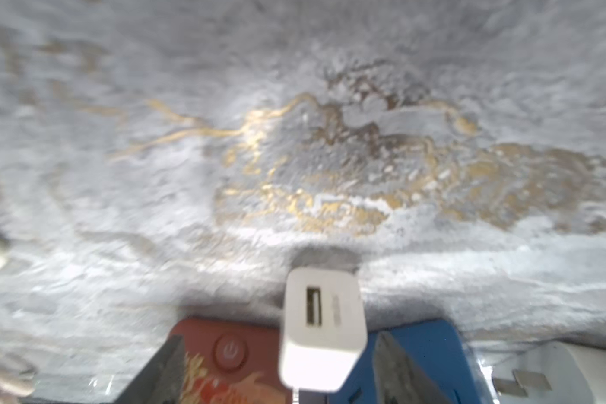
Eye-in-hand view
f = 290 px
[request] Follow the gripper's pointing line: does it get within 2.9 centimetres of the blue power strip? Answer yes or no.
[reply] no
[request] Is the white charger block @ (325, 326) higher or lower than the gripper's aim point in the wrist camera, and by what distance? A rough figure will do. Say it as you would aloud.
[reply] up: one centimetre
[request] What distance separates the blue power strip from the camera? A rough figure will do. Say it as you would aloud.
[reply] twelve centimetres
